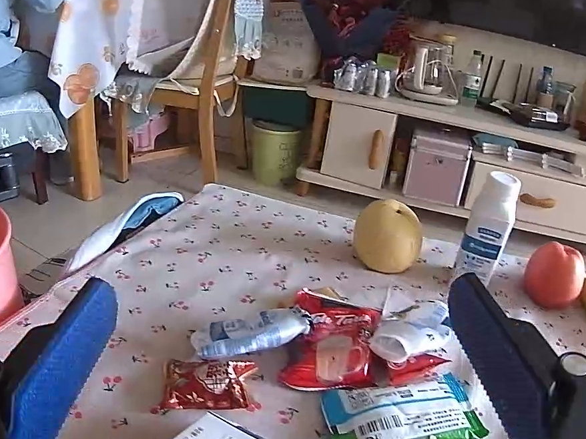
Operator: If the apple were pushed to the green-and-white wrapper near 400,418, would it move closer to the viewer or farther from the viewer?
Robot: Closer
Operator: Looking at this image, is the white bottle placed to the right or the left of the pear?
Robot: Right
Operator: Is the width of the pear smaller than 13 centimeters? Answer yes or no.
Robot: Yes
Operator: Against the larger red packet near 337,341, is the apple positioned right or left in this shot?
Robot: Right
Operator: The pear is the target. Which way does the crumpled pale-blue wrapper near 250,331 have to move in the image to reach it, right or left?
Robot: Right
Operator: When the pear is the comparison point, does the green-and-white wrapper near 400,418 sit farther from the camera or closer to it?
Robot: Closer
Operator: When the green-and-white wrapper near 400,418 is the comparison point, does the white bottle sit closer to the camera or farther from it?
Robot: Farther
